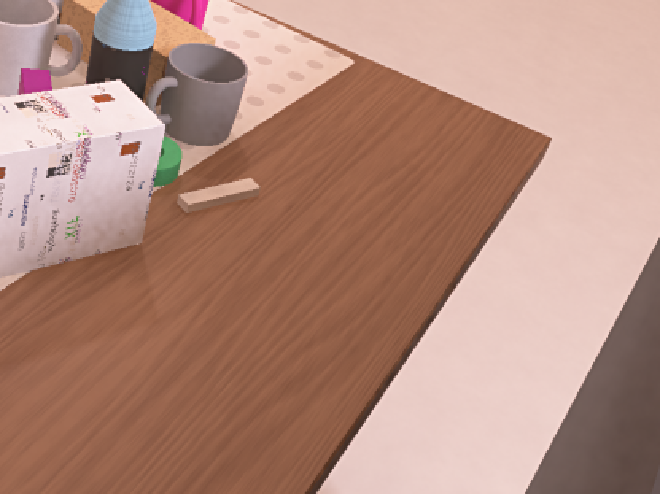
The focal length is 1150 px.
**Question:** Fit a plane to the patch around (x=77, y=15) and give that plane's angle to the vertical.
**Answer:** about 1 deg

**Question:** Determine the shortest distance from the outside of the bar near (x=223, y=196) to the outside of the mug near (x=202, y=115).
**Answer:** about 0.067 meters

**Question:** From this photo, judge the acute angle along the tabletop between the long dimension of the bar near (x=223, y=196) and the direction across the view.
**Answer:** about 40 deg

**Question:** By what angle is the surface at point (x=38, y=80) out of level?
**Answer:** about 0 deg

